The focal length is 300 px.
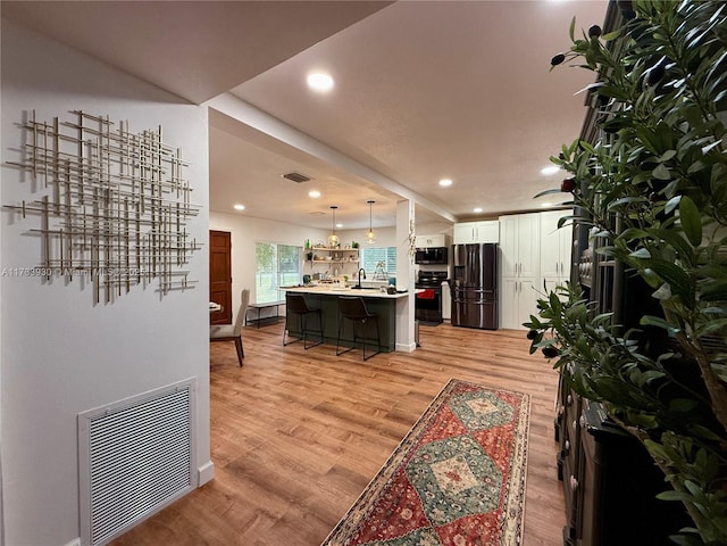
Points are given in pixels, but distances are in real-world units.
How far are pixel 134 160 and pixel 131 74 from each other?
0.42 metres

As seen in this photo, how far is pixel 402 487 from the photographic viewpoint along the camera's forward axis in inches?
70.5

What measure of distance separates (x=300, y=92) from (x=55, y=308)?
5.86 ft

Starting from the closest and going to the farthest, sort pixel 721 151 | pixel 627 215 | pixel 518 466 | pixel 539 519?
pixel 721 151, pixel 627 215, pixel 539 519, pixel 518 466

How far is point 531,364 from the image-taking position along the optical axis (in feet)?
13.3

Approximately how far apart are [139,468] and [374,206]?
5.06 m

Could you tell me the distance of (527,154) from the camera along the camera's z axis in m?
3.08

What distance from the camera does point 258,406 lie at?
2.86m

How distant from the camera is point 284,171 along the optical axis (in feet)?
12.0

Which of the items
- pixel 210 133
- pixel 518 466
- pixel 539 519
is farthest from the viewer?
pixel 210 133

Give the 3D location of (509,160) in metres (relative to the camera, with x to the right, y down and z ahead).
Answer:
(1.62, -1.24, 3.28)

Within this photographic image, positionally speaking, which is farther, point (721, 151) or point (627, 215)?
point (627, 215)

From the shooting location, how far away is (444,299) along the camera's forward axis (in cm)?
692

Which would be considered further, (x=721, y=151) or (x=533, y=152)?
(x=533, y=152)

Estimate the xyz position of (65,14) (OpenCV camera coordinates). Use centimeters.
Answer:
(-114, -98, 113)

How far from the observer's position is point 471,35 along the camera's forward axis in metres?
1.48

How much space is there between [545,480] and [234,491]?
1.94m

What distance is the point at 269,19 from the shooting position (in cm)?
113

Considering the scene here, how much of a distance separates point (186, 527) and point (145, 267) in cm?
137

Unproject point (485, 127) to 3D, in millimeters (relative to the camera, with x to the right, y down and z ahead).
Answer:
(1032, -1224, 2498)

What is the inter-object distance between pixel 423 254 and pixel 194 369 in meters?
5.85

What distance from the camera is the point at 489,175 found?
3820 millimetres

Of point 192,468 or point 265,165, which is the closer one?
point 192,468
